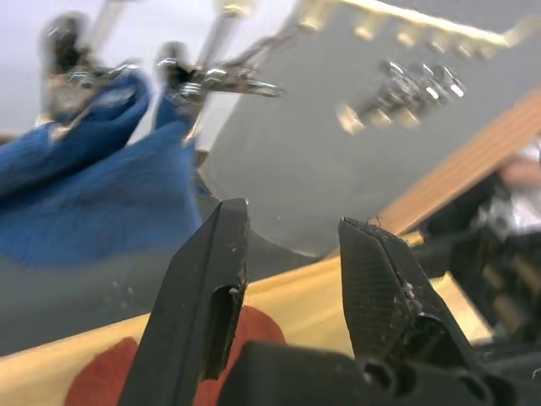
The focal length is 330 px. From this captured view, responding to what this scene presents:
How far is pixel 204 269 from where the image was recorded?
6.6 centimetres

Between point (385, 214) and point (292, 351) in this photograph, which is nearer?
point (292, 351)

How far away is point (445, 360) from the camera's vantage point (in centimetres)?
6.0

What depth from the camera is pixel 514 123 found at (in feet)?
1.343

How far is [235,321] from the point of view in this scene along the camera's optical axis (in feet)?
0.219

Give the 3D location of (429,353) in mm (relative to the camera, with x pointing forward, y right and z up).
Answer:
(62, 30, -28)

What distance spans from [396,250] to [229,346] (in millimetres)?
43

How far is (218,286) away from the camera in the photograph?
0.208 feet

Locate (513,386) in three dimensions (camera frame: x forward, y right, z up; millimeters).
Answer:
(52, 39, -29)

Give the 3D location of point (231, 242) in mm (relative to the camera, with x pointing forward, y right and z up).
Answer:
(73, -8, -8)

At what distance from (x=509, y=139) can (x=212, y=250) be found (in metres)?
0.488

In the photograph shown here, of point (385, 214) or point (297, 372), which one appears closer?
point (297, 372)

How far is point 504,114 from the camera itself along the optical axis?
1.374 feet

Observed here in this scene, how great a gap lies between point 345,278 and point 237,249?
0.032 m

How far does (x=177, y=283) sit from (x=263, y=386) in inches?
1.10

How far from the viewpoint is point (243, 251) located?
0.072m

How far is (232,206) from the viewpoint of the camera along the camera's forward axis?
8.7 cm

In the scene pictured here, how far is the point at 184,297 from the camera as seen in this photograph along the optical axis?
0.202ft

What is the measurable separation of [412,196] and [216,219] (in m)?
0.501

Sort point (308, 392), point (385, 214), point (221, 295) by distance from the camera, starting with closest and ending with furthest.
point (308, 392) < point (221, 295) < point (385, 214)

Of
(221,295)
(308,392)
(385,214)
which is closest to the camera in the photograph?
(308,392)
